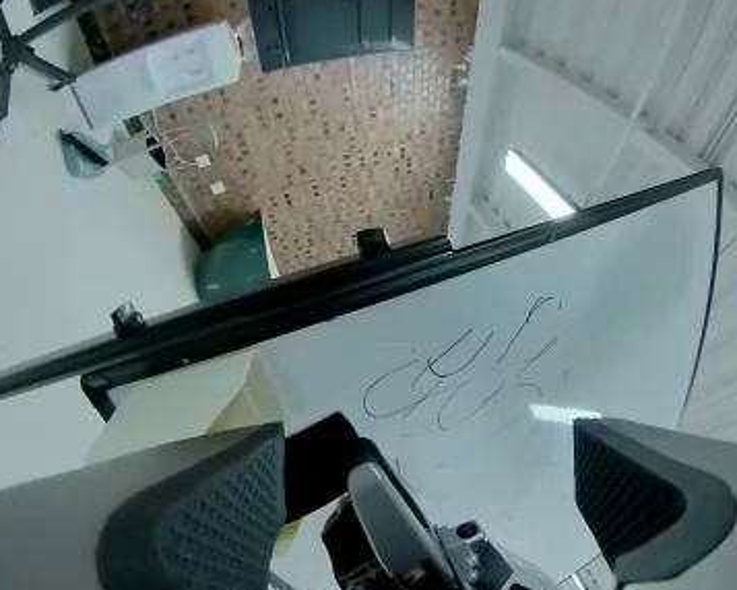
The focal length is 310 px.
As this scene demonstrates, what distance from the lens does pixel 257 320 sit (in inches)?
9.18

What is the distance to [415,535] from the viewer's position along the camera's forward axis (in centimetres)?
16.8

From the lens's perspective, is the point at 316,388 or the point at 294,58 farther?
the point at 294,58

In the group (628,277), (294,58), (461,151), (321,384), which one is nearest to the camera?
(321,384)

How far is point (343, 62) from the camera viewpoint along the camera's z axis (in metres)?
1.787

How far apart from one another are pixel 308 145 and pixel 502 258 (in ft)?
7.593

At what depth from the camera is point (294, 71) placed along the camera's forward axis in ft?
5.755

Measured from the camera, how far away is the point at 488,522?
403 millimetres

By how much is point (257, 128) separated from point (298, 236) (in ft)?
3.599

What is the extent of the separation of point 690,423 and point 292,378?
2.708 meters

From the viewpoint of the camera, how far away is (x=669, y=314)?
364 millimetres

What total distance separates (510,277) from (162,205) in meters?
2.490

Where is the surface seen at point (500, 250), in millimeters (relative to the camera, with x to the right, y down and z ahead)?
(118, -40, 260)

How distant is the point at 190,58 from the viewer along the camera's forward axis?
4.015ft

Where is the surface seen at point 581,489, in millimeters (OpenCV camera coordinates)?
(58, 59, 70)

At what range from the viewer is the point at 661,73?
932mm

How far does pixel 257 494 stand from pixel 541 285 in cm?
29.8

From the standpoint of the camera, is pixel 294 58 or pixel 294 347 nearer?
pixel 294 347

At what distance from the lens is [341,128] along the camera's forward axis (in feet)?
7.182

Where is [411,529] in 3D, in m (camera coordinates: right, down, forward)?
(0.021, 0.146, 0.170)

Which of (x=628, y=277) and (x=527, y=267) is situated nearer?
(x=527, y=267)

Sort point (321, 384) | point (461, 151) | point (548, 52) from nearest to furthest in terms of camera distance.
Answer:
point (321, 384)
point (548, 52)
point (461, 151)

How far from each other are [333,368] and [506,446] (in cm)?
25.3
